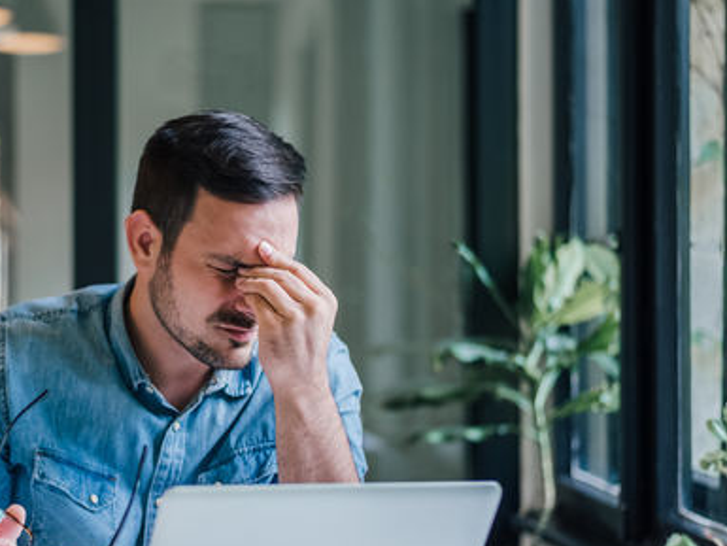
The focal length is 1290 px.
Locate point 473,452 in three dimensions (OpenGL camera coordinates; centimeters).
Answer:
(29, -47, -341)

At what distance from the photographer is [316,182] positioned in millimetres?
3409

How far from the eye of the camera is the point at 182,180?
1928 millimetres

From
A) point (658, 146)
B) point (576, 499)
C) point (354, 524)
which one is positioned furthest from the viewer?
point (576, 499)

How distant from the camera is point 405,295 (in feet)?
11.2

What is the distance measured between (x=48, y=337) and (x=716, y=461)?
954 millimetres

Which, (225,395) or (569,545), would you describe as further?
(569,545)

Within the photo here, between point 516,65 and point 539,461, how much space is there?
3.40 feet

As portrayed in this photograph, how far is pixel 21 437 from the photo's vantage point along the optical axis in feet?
5.93

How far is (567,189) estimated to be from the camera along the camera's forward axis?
328 centimetres

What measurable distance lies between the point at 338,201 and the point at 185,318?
1547 millimetres

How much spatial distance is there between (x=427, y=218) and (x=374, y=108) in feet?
1.05

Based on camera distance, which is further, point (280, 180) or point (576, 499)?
point (576, 499)

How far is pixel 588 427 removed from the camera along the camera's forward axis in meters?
3.23

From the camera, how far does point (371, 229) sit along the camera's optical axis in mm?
3422

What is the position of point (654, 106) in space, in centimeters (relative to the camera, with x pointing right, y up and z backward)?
(58, 33, -264)

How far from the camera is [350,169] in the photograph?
342 centimetres

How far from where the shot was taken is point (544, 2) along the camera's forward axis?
134 inches

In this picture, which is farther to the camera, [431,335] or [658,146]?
[431,335]

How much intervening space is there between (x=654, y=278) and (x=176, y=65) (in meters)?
1.40

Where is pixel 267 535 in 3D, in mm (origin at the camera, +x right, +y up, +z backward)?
(-89, -243, -1187)

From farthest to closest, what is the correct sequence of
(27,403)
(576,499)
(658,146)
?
1. (576,499)
2. (658,146)
3. (27,403)

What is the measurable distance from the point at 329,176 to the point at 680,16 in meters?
1.10
